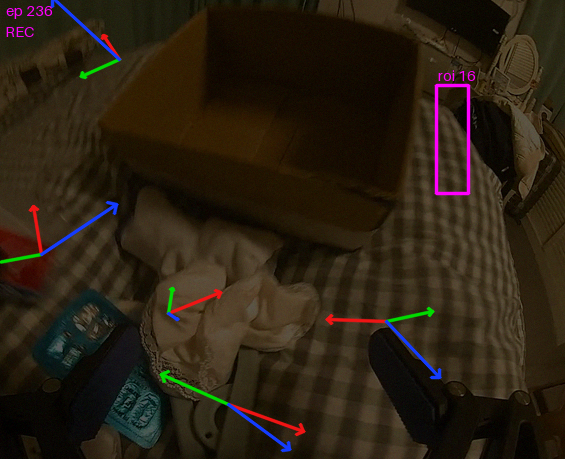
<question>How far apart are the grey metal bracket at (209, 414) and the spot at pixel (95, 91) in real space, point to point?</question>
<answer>38.0 centimeters</answer>
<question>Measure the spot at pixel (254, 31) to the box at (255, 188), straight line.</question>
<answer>19.8 centimeters</answer>
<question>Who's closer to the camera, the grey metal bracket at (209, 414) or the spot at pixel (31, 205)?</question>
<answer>the grey metal bracket at (209, 414)</answer>
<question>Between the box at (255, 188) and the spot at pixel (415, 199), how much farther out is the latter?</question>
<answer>7.0 centimeters</answer>
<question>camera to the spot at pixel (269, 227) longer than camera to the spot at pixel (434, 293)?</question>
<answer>yes</answer>
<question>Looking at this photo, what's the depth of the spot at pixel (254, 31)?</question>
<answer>23.6 centimeters</answer>
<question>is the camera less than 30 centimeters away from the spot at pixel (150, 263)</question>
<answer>yes</answer>
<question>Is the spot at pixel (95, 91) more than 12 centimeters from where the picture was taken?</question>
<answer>yes</answer>
